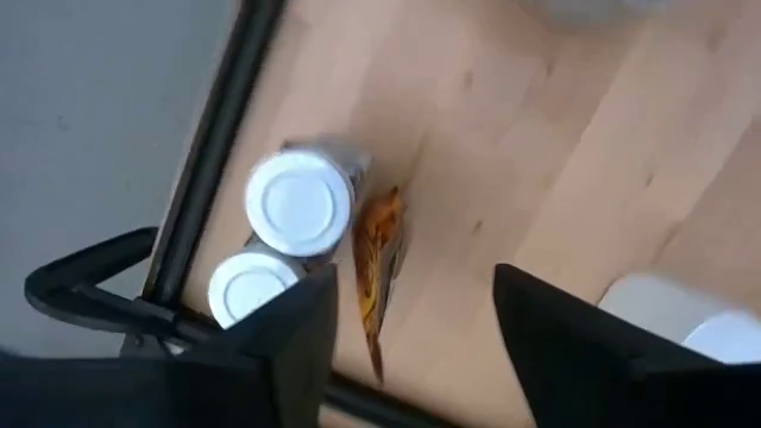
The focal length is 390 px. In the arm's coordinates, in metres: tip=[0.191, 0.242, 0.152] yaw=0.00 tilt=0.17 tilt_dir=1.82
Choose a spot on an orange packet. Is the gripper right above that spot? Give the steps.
Orange packet: at (378, 255)
Spot straight below the gripper: (409, 204)
Gap right in the image ≈ -0.016 m
Gap up in the image ≈ -0.010 m
Image right, in the arm's axes = (cos(yaw), sin(yaw)) = (cos(0.00), sin(0.00)) = (1.000, 0.000)
Image up, in the arm's axes = (-sin(yaw), cos(yaw)) = (0.000, 1.000)
Move = gap right × image right + gap up × image up = -0.016 × (1.000, 0.000) + (-0.010) × (0.000, 1.000) = (-0.016, -0.010) m
New position = tip + move = (0.191, 0.242) + (-0.016, -0.010) = (0.175, 0.232) m
Distance to move = √((-0.016)² + (-0.010)²) = 0.019 m
Lined up (within 0.02 m)? 0.019 < 0.02, so yes
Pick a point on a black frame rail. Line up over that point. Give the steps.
Black frame rail: at (208, 153)
Spot straight below the gripper: (409, 204)
Gap right in the image ≈ -0.126 m
Gap up in the image ≈ 0.034 m
Image right, in the arm's axes = (cos(yaw), sin(yaw)) = (cos(0.00), sin(0.00)) = (1.000, 0.000)
Image up, in the arm's axes = (-sin(yaw), cos(yaw)) = (0.000, 1.000)
Move = gap right × image right + gap up × image up = -0.126 × (1.000, 0.000) + 0.034 × (0.000, 1.000) = (-0.126, 0.034) m
New position = tip + move = (0.191, 0.242) + (-0.126, 0.034) = (0.065, 0.276) m
Distance to move = √((-0.126)² + 0.034²) = 0.131 m
Lined up to begin with (within 0.02 m)? 0.131 ≥ 0.02, so no
